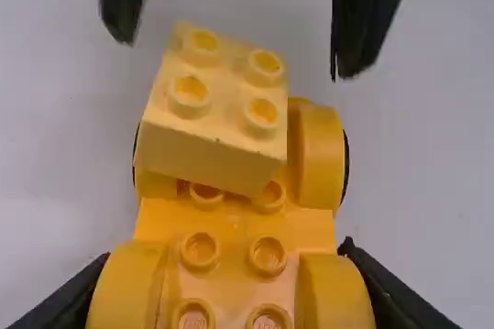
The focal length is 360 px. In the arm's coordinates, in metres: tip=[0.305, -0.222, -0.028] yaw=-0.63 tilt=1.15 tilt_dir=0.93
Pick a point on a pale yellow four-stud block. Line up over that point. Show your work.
Pale yellow four-stud block: at (218, 104)
Going straight down, the gripper lands at: (230, 269)
Offset right in the picture ~ -0.003 m
Offset up in the picture ~ 0.025 m
Picture right, in the arm's axes = (cos(yaw), sin(yaw)) = (cos(-0.63), sin(-0.63)) = (0.808, -0.589)
Picture up, in the arm's axes = (-sin(yaw), cos(yaw)) = (0.589, 0.808)
Move = offset right * picture right + offset up * picture up = -0.003 * (0.808, -0.589) + 0.025 * (0.589, 0.808) = (0.012, 0.022) m
New position = tip + move = (0.305, -0.222) + (0.012, 0.022) = (0.317, -0.200) m
Length of the move = sqrt(0.012**2 + 0.022**2) = 0.025 m
Lined up to begin with (within 0.02 m)? 0.025 >= 0.02, so no
